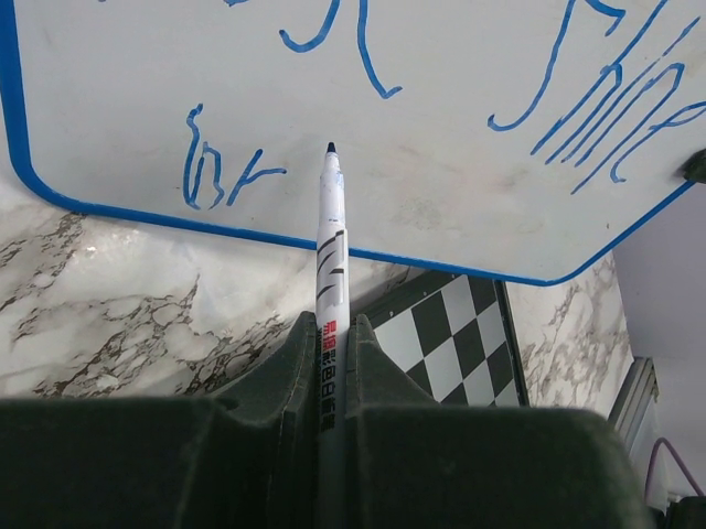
If you stretched a string from pixel (132, 306) straight to pixel (671, 28), how long would it be (mm)?

233 millimetres

Tell me the distance from the viewpoint to pixel (495, 272). [mm]

256 millimetres

What's the range from the camera to pixel (55, 313) (mm)?

164 millimetres

What distance is there between pixel (654, 371) and pixel (495, 272) (mm)?

672 millimetres

Distance from camera: which is greater, pixel (654, 371) or pixel (553, 46)?

pixel (654, 371)

What distance separates pixel (132, 306) from the camera (mm)?

184 millimetres

Tell me how far into the scene pixel (671, 28) sits, measured from the camera. [mm]

152 millimetres

